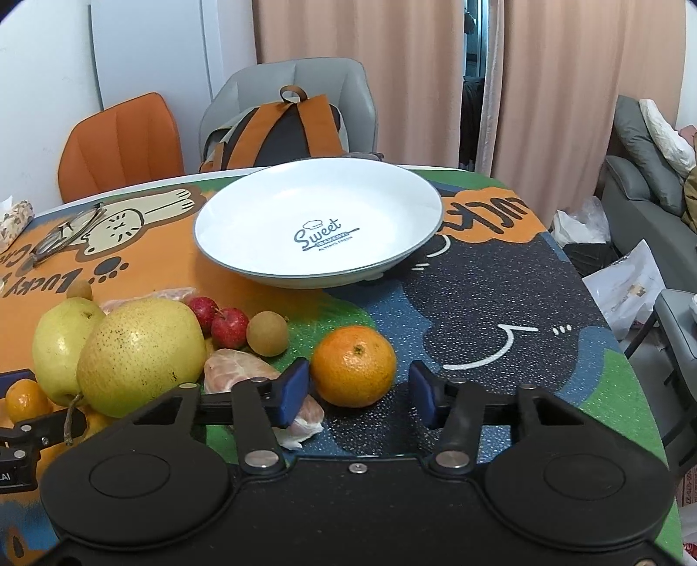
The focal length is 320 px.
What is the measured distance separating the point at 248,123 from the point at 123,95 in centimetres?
67.9

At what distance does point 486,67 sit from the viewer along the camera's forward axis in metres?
1.135

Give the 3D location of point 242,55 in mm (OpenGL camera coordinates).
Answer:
(-444, 891, -959)

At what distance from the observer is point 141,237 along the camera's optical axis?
0.308m

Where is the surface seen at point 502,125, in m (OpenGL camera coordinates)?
(0.678, 0.757, -1.288)

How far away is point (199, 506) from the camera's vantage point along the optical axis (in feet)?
0.130

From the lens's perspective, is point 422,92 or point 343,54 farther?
point 422,92

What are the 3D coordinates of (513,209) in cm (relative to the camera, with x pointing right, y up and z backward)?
(17.6, 8.7, -33.0)

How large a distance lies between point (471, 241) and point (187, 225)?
29.4 cm

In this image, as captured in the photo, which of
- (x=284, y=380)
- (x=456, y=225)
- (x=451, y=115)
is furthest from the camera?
(x=451, y=115)

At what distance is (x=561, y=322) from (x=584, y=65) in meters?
1.695

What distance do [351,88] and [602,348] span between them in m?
0.724

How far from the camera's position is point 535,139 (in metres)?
1.317

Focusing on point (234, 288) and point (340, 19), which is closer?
point (234, 288)

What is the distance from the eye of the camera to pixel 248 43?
1.001m

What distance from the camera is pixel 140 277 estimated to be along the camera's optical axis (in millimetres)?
253

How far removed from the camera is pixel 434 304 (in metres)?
0.221

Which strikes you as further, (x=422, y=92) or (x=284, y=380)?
(x=422, y=92)

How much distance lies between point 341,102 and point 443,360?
27.11 inches

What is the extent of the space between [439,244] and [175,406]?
244mm

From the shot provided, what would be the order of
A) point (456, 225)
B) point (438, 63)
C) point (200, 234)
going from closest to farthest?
point (200, 234)
point (456, 225)
point (438, 63)

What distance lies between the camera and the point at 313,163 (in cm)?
33.2

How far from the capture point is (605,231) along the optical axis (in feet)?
4.470
